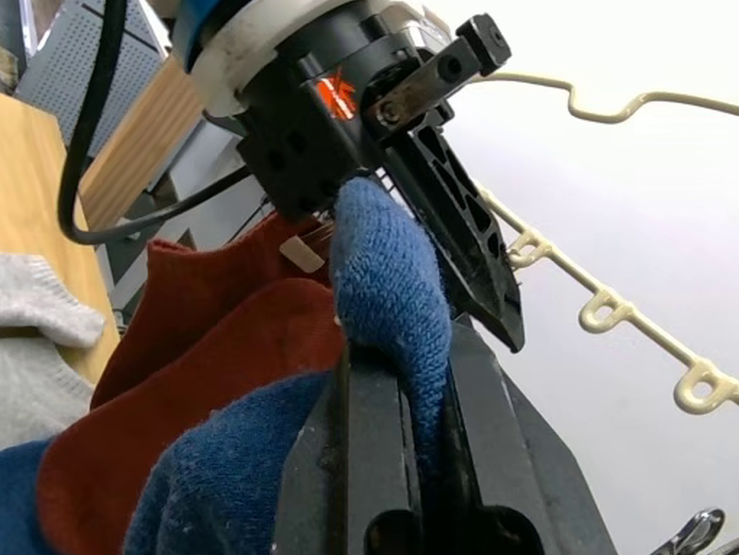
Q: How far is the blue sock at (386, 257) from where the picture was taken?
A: 3.2 in
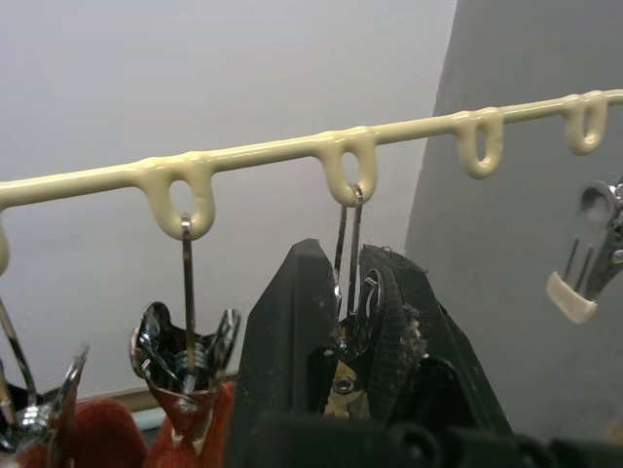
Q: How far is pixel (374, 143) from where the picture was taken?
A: 4.7 in
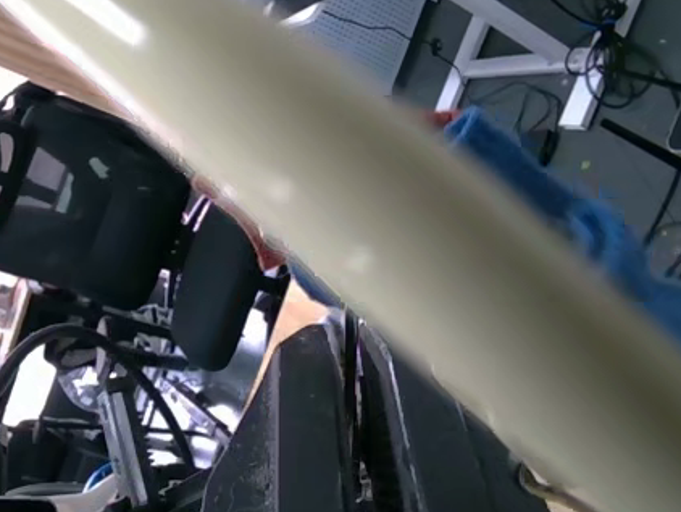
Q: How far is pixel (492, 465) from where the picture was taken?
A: 2.7 in
